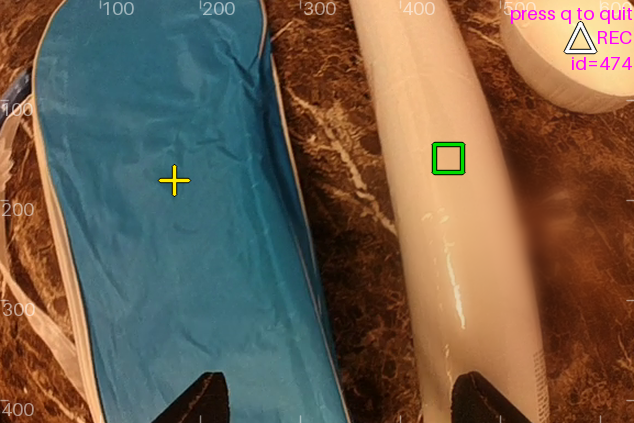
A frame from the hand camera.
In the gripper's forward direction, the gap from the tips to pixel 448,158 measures 10.2 cm.
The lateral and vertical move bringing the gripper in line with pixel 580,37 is 17.9 cm right and 10.3 cm up.
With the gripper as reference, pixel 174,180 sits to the left.
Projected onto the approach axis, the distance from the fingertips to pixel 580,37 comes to 19.3 cm.
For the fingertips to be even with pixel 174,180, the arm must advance 14.4 cm.
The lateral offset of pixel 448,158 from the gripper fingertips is 5.1 cm right.
